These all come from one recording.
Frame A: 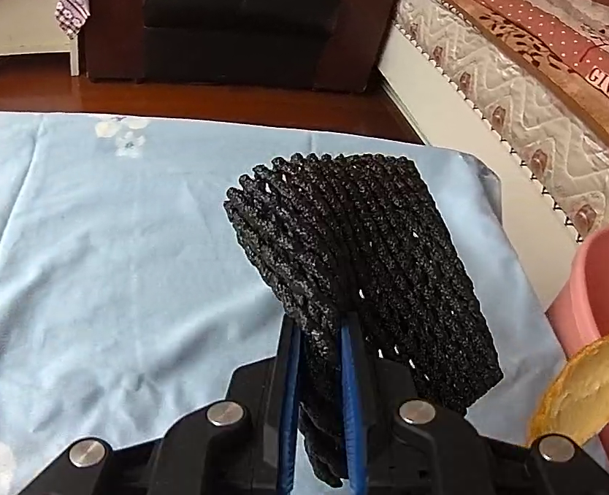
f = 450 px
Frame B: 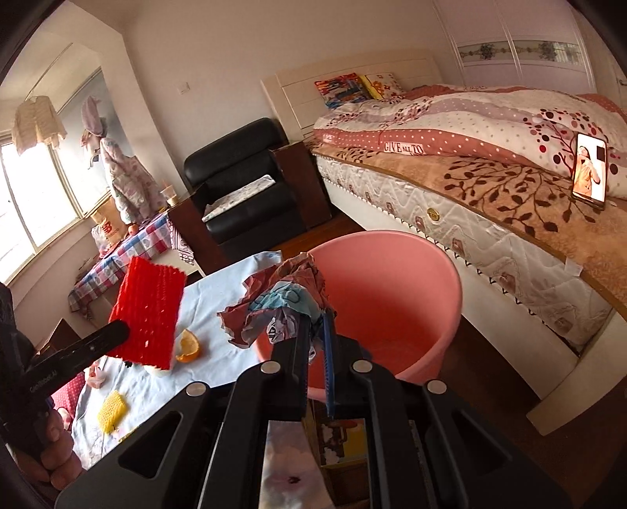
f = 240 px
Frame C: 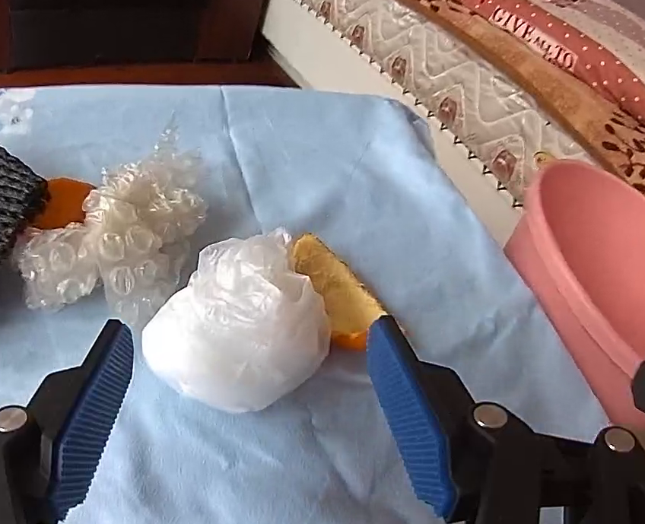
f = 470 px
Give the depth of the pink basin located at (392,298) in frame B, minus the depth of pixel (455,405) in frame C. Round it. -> 26 centimetres
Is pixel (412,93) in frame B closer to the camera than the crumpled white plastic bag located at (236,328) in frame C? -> no
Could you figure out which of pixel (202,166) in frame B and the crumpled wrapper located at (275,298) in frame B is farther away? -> pixel (202,166) in frame B
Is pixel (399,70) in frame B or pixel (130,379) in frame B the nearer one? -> pixel (130,379) in frame B
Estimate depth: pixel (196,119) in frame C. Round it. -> around 28 centimetres
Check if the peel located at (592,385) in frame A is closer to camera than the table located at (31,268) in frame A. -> yes
